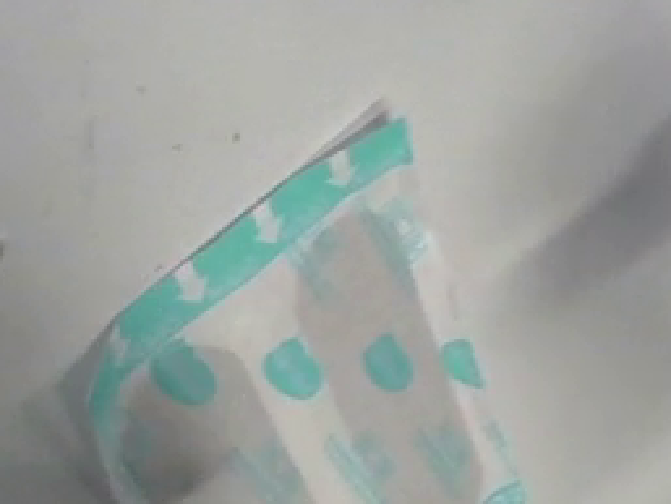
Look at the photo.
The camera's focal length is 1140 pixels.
Input: What's the camera's distance to the surface at (103,265)?
Output: About 14.4 centimeters.
Input: From this vantage point, how far off is the surface at (633,299)?
Output: I'd say 22.3 centimeters.
Input: Which is nearer to us in this shot, the surface at (601,343) or the surface at (84,288)?
Output: That's the surface at (84,288).
Input: The surface at (622,309) is how far from the camera?
Output: It's about 22.2 centimeters away.
